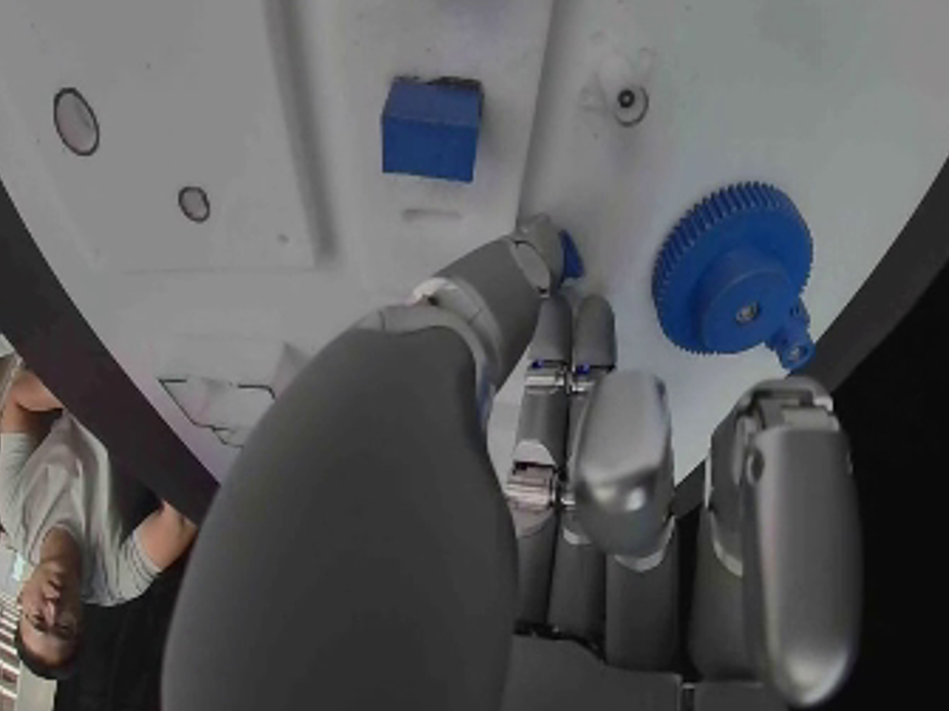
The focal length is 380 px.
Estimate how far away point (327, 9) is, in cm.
6.7
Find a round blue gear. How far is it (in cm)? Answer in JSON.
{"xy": [732, 273], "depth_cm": 10.1}
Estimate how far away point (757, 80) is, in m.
0.073
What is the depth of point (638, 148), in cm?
9.5
